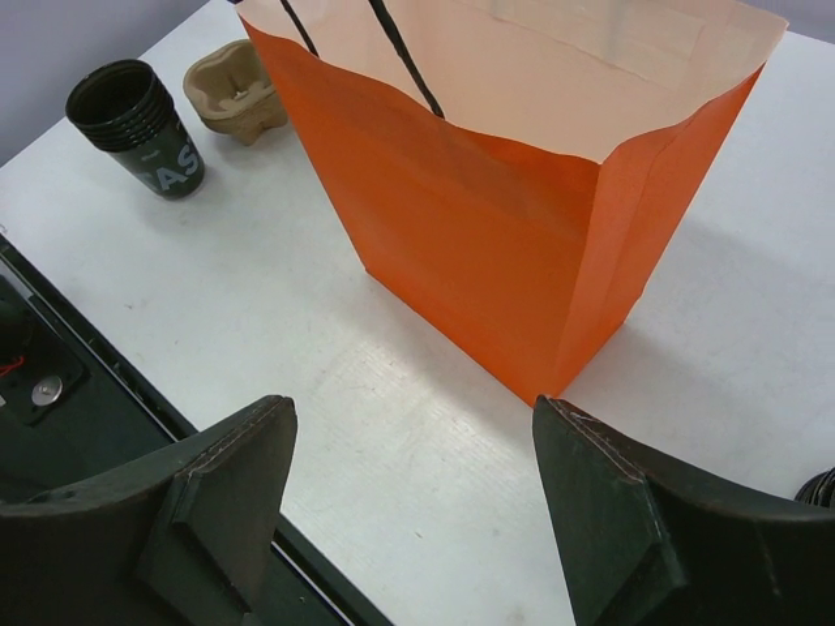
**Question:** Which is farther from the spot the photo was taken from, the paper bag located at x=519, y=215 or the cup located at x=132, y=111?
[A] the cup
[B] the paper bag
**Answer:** [A]

